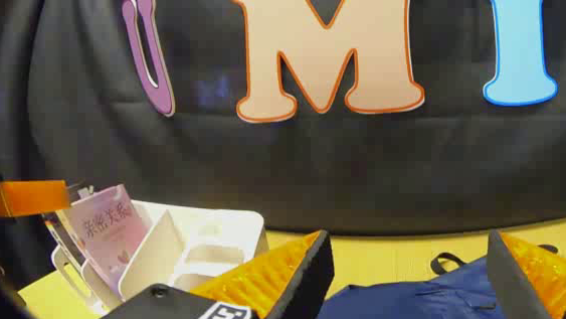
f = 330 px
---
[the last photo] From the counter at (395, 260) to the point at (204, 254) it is 15.2 inches.
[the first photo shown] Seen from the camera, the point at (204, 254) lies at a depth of 17.2 inches.
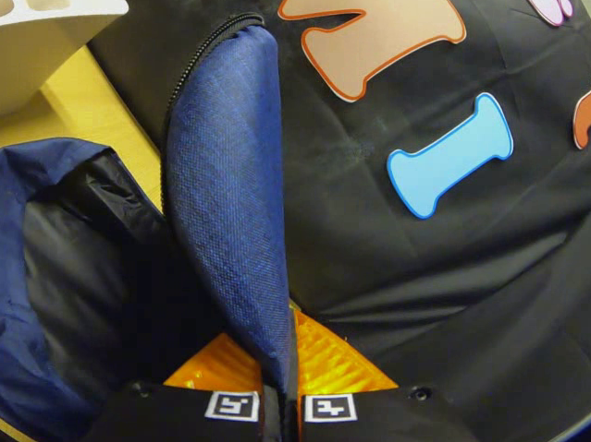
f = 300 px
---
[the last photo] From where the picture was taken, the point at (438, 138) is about 19.7 inches away.
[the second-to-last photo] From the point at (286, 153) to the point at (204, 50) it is 11.6 inches.
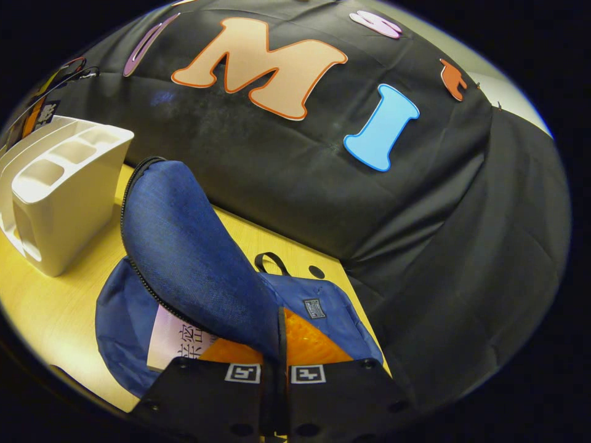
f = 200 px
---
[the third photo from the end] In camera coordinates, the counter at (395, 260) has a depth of 24.1 inches.
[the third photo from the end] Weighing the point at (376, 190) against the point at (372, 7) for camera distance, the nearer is the point at (372, 7).
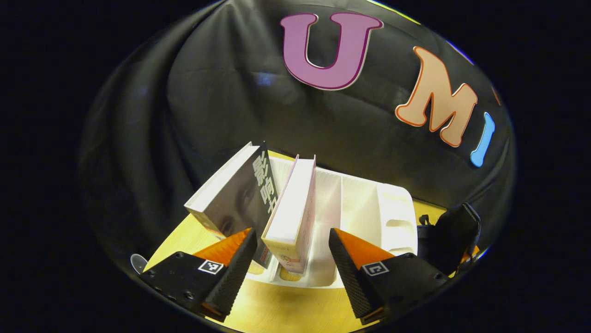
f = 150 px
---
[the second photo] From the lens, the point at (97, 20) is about 6.5 inches away.
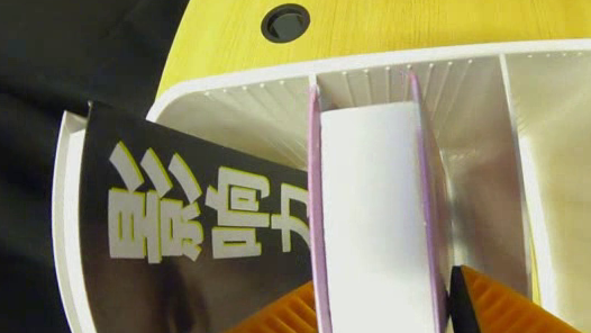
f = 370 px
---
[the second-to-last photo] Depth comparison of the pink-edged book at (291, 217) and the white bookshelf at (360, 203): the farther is the white bookshelf.
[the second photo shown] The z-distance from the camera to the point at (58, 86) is 12.7 inches.
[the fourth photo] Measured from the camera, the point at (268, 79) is 14.0 inches away.
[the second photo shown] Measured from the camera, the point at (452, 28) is 14.7 inches away.
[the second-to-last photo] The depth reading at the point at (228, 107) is 15.9 inches.
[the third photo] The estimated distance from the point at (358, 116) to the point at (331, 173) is 8.0 inches.
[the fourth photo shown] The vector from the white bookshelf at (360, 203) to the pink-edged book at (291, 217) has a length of 9.8 inches.
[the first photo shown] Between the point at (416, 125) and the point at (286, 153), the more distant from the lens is the point at (286, 153).
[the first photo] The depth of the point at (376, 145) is 24.3 inches.
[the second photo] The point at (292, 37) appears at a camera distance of 15.9 inches.
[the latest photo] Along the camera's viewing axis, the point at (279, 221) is 7.2 inches out.
